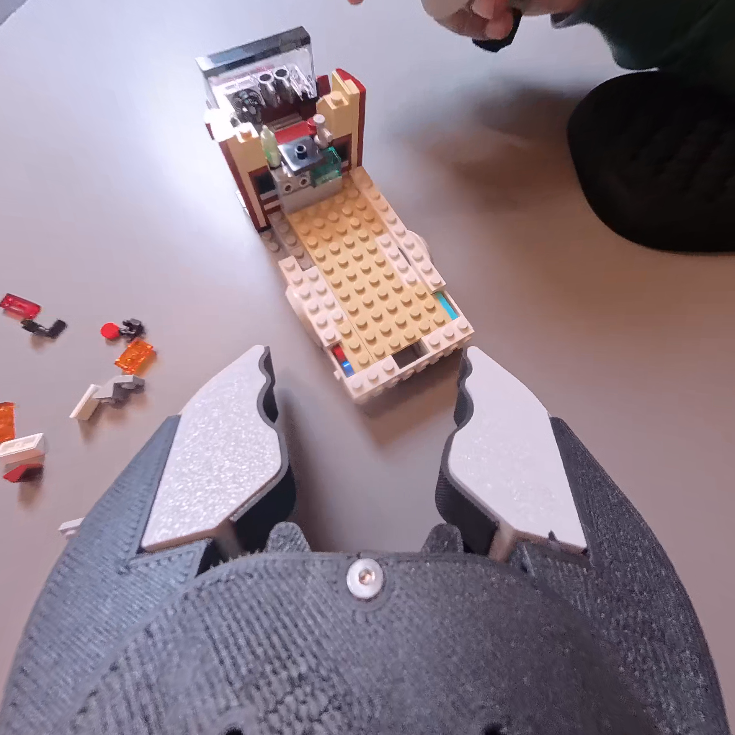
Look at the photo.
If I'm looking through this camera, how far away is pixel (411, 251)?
Around 151 millimetres
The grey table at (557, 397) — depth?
Around 157 millimetres
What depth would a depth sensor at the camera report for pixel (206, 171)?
Around 185 millimetres
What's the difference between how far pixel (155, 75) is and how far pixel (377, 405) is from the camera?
Around 52 millimetres
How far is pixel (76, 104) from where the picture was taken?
Around 193 millimetres
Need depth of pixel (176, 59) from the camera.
Around 208 millimetres
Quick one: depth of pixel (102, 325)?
Around 152 millimetres
